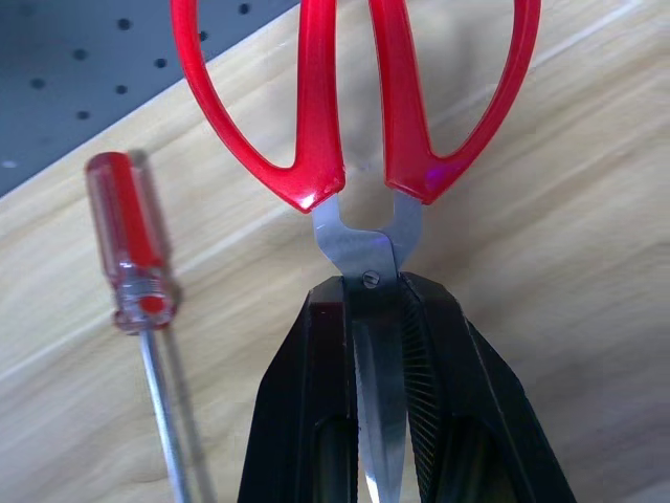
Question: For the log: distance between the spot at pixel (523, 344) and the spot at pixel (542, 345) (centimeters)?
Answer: 0.6 centimeters

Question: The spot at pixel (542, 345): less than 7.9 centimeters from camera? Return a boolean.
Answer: false

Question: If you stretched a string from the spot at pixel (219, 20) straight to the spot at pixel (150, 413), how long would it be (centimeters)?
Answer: 20.0 centimeters

